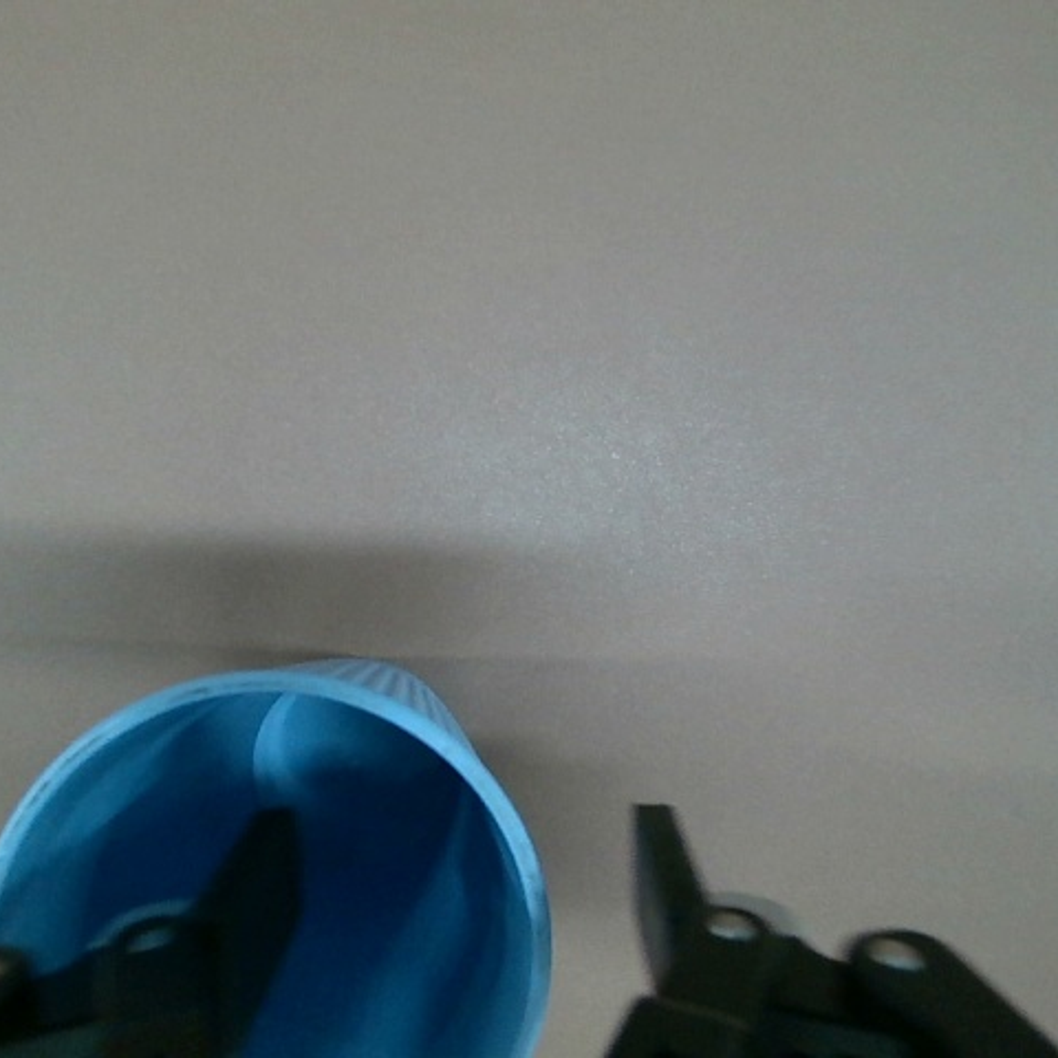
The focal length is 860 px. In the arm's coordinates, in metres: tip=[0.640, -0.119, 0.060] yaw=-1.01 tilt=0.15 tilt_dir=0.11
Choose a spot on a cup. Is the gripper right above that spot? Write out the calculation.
Cup: at (408, 805)
Going straight down, the gripper lands at: (463, 771)
Error right in the picture ≈ -0.015 m
Error up in the picture ≈ -0.008 m
Picture right, in the arm's axes = (cos(yaw), sin(yaw)) = (cos(-1.01), sin(-1.01)) = (0.532, -0.847)
Picture up, in the arm's axes = (-sin(yaw), cos(yaw)) = (0.847, 0.532)
Move = error right × picture right + error up × picture up = -0.015 × (0.532, -0.847) + (-0.008) × (0.847, 0.532) = (-0.015, 0.008) m
Goal = tip + move = (0.640, -0.119) + (-0.015, 0.008) = (0.625, -0.111) m
Distance to move = √((-0.015)² + 0.008²) = 0.017 m
Lined up (within 0.02 m)? 0.017 < 0.02, so yes
